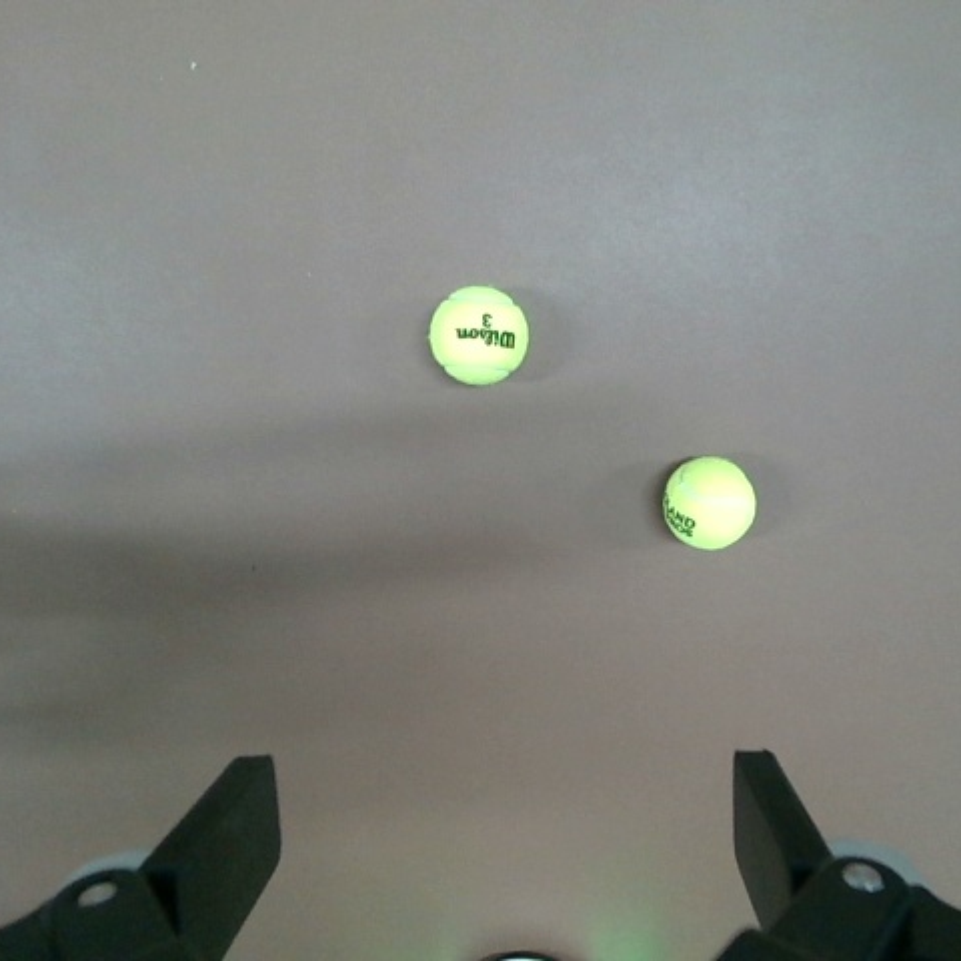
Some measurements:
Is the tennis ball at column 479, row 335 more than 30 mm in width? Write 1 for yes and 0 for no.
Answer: 1
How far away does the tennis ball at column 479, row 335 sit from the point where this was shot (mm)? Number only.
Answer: 518
